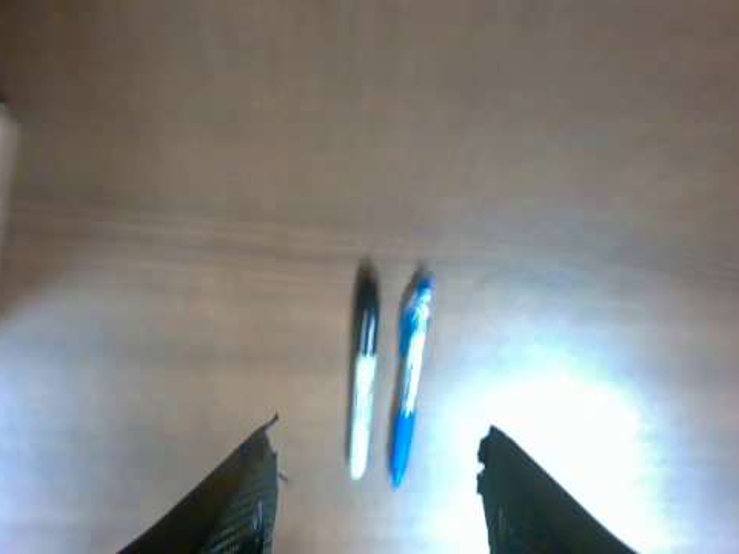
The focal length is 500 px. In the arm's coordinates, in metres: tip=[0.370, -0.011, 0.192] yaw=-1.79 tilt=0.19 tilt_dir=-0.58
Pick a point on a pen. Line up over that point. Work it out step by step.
Pen: pixel (414, 316)
Going straight down, the gripper lands at: (360, 249)
Error right in the image ≈ 0.032 m
Error up in the image ≈ -0.040 m
Image right, in the arm's axes = (cos(yaw), sin(yaw)) = (cos(-1.79), sin(-1.79)) = (-0.217, -0.976)
Image up, in the arm's axes = (-sin(yaw), cos(yaw)) = (0.976, -0.217)
Move = error right × image right + error up × image up = 0.032 × (-0.217, -0.976) + (-0.040) × (0.976, -0.217) = (-0.046, -0.023) m
Target = tip + move = (0.370, -0.011) + (-0.046, -0.023) = (0.324, -0.034) m
Length of the move = √((-0.046)² + (-0.023)²) = 0.051 m
Lined up before moving (within 0.02 m)? 0.051 ≥ 0.02, so no
